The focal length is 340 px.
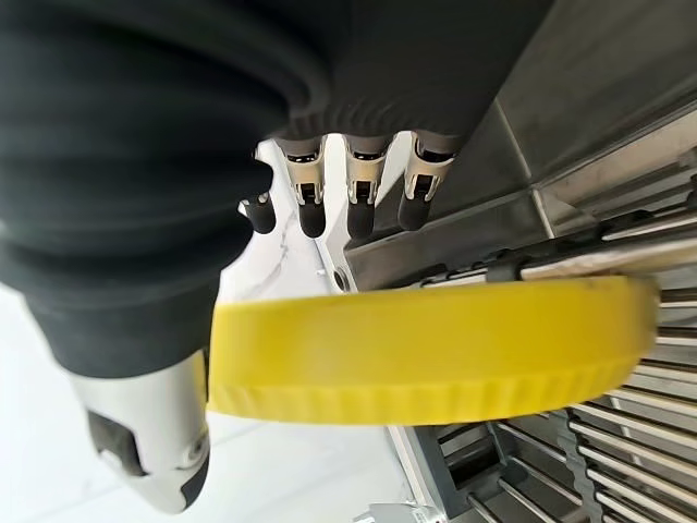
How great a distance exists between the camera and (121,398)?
0.209 feet

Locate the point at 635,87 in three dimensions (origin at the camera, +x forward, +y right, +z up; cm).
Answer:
(16.5, 14.8, 9.4)

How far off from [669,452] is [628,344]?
0.12 meters

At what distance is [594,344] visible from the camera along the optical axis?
0.10m

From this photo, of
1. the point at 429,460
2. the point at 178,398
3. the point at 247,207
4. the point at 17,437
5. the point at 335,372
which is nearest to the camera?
the point at 178,398

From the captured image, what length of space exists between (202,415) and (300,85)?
2.80 inches

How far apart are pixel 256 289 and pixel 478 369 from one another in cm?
40.4

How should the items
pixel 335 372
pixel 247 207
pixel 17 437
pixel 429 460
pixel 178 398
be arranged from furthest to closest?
pixel 17 437
pixel 429 460
pixel 247 207
pixel 335 372
pixel 178 398

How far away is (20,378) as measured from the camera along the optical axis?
1.376 feet

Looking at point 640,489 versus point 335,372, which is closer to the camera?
point 335,372

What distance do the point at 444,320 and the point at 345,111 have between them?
0.205 ft

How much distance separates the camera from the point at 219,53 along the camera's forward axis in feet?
0.15

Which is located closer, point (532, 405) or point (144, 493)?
point (144, 493)

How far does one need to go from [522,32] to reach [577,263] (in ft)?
0.30

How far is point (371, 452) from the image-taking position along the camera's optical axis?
479 mm

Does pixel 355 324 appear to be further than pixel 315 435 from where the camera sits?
No

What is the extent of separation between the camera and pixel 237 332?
12.2 centimetres

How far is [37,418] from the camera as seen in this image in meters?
0.43

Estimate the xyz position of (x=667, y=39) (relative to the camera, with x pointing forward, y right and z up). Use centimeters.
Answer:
(14.1, 14.3, 10.2)

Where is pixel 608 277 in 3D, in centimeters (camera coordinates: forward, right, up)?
(11.5, 9.2, 0.1)

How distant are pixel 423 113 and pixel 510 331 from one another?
0.214 ft

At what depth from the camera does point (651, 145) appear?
0.18 m

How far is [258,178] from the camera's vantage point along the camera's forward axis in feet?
0.20
